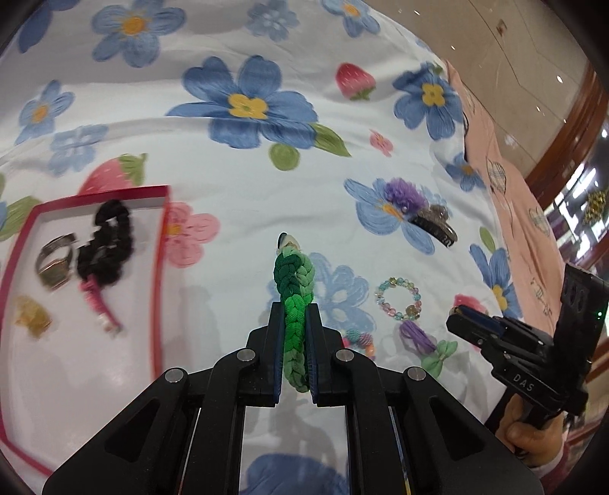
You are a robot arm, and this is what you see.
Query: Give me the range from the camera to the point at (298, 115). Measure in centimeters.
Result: About 41.3 centimeters
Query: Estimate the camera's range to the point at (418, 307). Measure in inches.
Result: About 9.8 inches
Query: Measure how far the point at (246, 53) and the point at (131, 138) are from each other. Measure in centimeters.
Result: About 27.9 centimeters
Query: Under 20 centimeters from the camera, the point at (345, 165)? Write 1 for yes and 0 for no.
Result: 0
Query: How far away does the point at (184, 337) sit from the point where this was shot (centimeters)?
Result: About 16.4 centimeters
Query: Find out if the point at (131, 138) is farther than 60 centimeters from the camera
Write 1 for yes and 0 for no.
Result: 0
